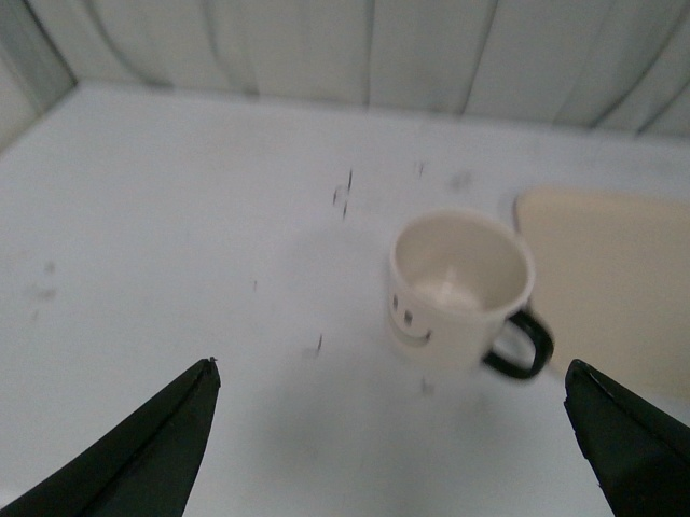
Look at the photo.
Query: Please tell me whether the side wall at (31, 53) or the spot at pixel (321, 289) is farther from the camera.
A: the side wall at (31, 53) B: the spot at pixel (321, 289)
Result: A: the side wall at (31, 53)
Query: Which is at less depth: the spot at pixel (482, 42) or the plate at (610, 280)?
A: the spot at pixel (482, 42) B: the plate at (610, 280)
Result: B: the plate at (610, 280)
Query: closer one? the mug at (458, 291) / the spot at pixel (334, 165)
A: the mug at (458, 291) B: the spot at pixel (334, 165)
Result: A: the mug at (458, 291)
